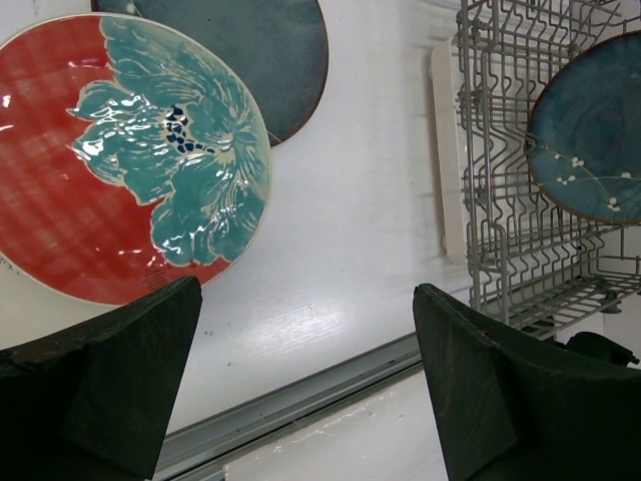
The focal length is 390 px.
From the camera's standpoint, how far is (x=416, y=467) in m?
0.545

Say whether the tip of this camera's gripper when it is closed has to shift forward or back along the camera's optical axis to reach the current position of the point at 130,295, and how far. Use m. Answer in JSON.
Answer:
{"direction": "forward", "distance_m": 0.165}

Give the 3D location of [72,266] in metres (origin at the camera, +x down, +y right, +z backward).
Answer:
(0.017, -0.188, -0.295)

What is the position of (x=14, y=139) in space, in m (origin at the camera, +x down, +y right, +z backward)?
(-0.071, -0.209, -0.266)

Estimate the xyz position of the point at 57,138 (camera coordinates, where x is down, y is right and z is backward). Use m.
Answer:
(-0.076, -0.190, -0.281)

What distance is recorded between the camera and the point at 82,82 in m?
0.279

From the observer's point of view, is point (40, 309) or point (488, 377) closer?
point (488, 377)

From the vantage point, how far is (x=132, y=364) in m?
0.099

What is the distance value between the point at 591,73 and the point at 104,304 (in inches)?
22.36

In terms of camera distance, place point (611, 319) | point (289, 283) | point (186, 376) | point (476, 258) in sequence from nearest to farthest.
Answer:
point (186, 376) < point (289, 283) < point (476, 258) < point (611, 319)

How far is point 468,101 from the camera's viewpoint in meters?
0.480

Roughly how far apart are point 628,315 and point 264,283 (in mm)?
765

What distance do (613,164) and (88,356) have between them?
55.5 centimetres

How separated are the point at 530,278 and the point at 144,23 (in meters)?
0.619

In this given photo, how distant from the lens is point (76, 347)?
0.080m

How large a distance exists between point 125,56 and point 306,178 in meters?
0.202

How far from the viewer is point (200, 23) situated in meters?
0.352

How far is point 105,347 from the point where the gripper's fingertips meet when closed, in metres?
0.076

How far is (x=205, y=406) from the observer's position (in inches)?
15.08

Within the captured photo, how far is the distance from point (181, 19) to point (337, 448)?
47.9cm

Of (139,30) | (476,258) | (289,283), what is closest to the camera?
(139,30)

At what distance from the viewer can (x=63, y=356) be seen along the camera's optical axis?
0.074 meters

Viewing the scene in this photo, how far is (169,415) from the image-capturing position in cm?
12.4

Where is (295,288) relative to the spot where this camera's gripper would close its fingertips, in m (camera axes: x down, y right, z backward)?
(0.031, -0.021, -0.278)

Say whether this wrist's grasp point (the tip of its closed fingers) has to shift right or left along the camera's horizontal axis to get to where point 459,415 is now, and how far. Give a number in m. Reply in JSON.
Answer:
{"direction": "right", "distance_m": 0.042}

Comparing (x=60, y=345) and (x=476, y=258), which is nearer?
(x=60, y=345)

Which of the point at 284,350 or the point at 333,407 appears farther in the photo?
the point at 333,407
